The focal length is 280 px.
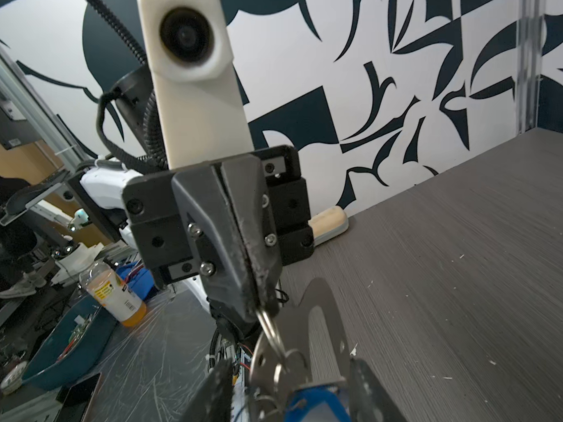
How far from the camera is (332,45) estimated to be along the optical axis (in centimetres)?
59.2

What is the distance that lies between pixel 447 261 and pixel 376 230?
0.166m

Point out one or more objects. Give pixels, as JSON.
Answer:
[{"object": "blue tag", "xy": [318, 417]}, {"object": "keyring", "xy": [279, 374]}]

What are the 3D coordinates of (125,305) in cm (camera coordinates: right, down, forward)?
(-38.1, 21.8, 68.8)

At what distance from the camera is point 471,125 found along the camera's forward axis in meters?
0.705

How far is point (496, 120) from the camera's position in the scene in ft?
2.314

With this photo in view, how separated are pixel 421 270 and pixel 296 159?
41.3 centimetres

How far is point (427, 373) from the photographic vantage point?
35.6 cm

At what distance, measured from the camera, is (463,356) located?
352mm

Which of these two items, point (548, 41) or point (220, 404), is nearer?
point (220, 404)

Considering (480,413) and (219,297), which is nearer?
(219,297)

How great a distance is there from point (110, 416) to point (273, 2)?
79.9 cm

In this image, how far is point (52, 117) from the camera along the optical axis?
1.928ft

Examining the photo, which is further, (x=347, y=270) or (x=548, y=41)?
(x=548, y=41)

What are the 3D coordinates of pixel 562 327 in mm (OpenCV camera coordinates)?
(355, 138, 331)

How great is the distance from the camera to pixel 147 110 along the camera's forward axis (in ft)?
0.647

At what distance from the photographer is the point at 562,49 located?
57.3 cm

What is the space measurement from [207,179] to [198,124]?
0.035 metres
